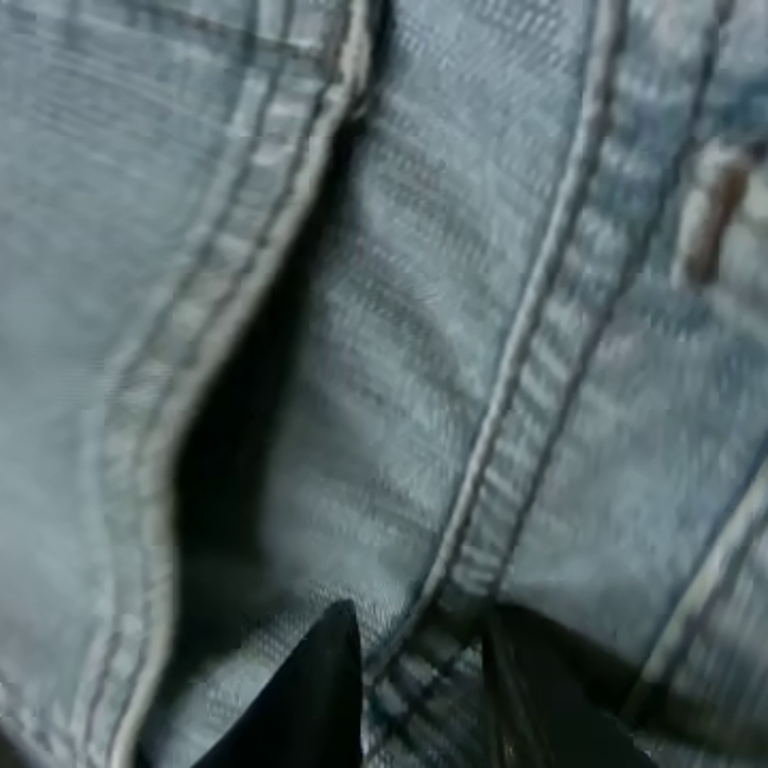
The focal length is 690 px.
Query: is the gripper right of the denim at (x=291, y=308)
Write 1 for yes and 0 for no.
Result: 1
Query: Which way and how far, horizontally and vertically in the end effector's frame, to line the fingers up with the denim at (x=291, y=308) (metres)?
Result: The gripper should go 0.022 metres to the left and 0.039 metres up.
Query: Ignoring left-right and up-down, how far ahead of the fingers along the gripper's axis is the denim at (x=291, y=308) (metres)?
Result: Still 0.024 metres.
